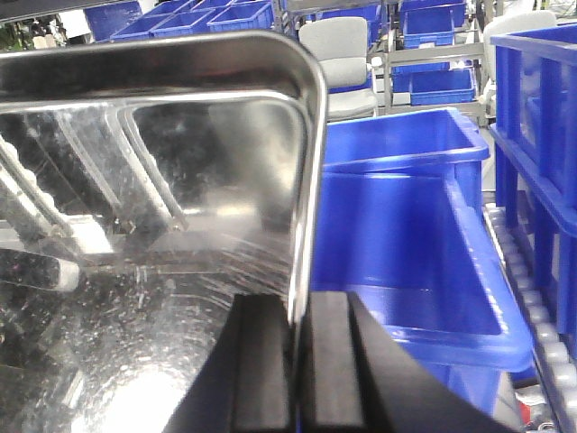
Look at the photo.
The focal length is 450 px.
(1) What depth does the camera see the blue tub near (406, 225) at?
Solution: Approximately 616 millimetres.
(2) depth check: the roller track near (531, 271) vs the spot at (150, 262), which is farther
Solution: The roller track near (531, 271).
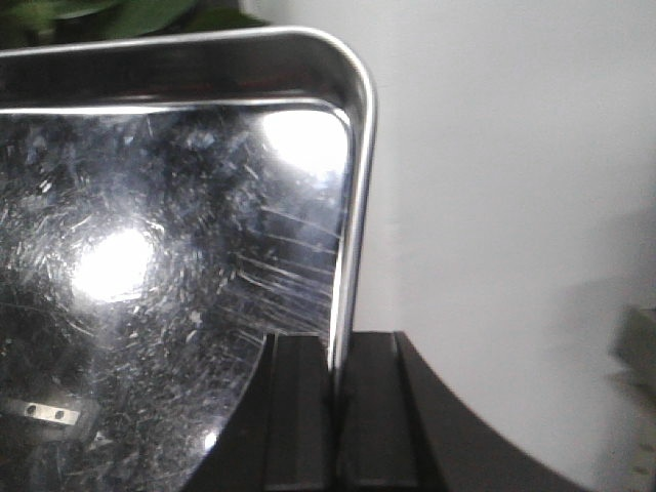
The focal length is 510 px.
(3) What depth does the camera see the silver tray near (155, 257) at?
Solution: Approximately 181 millimetres.
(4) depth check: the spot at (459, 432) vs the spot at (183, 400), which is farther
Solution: The spot at (183, 400).
